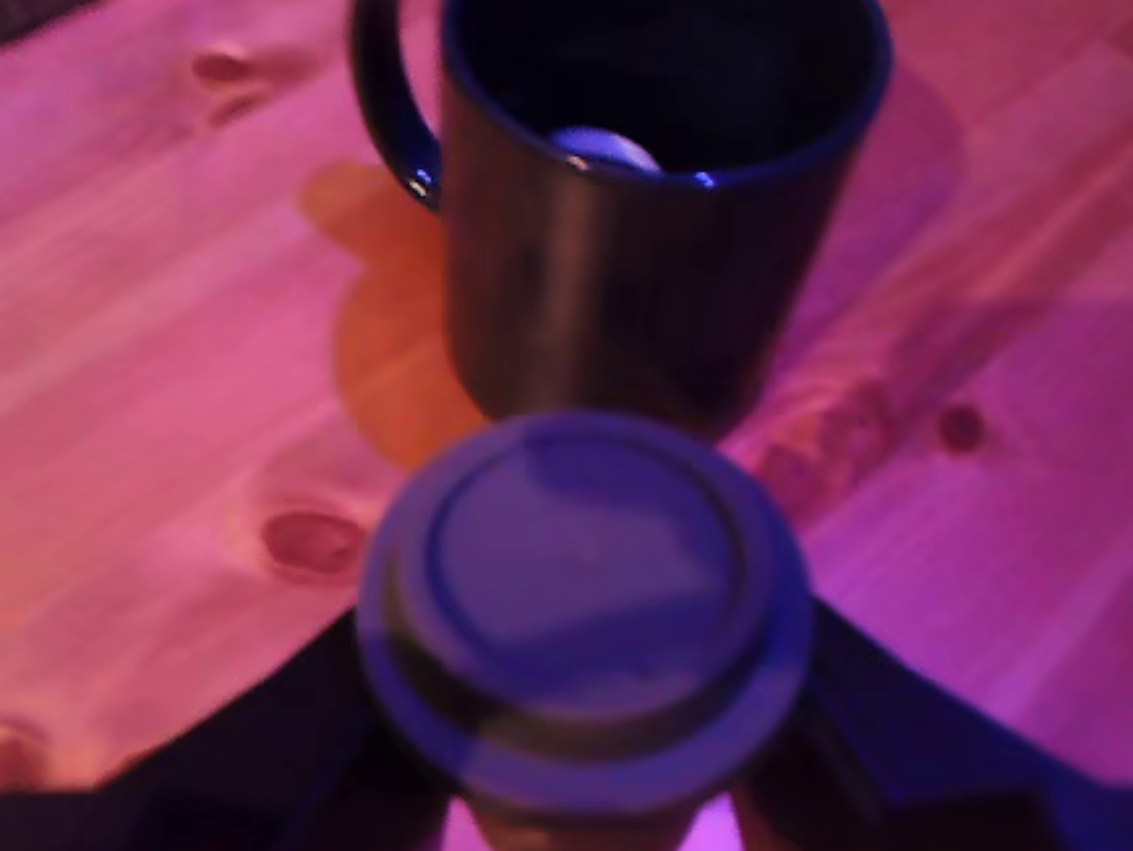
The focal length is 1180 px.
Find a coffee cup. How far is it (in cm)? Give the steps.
Position in the image: (586, 614)
Opposite edges: (446, 454), (726, 788)
Span in the image = sqrt((726 - 446)^2 + (788 - 454)^2) = 436 px
Real span: about 3.3 cm
Distance = focal length * real span / span in the image = 1180 * 3.3 / 436 = 8.9 cm
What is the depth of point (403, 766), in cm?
10.0
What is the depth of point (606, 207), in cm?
19.9
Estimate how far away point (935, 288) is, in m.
0.30
